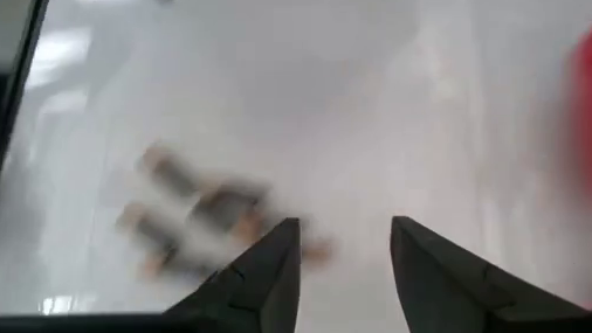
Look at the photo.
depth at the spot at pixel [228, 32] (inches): 12.8
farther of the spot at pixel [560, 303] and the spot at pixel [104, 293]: spot at pixel [104, 293]
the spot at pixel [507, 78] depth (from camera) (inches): 10.4
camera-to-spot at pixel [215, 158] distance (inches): 11.5
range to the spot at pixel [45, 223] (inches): 12.0
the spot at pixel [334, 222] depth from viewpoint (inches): 10.2
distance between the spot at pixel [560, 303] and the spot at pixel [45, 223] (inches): 13.5
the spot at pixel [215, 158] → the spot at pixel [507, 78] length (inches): 8.7
